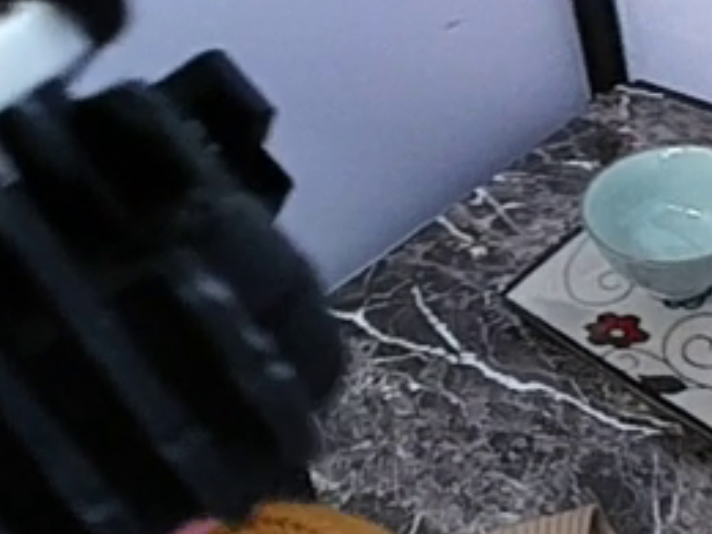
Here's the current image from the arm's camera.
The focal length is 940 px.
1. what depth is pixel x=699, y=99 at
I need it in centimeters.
77.2 centimeters
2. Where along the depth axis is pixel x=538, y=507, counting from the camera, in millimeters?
509 millimeters
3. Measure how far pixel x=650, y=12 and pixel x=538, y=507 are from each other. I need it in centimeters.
47.2 centimeters
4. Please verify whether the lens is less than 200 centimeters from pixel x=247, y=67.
yes
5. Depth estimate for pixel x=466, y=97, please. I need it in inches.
30.9 inches
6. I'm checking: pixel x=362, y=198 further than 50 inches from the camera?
no
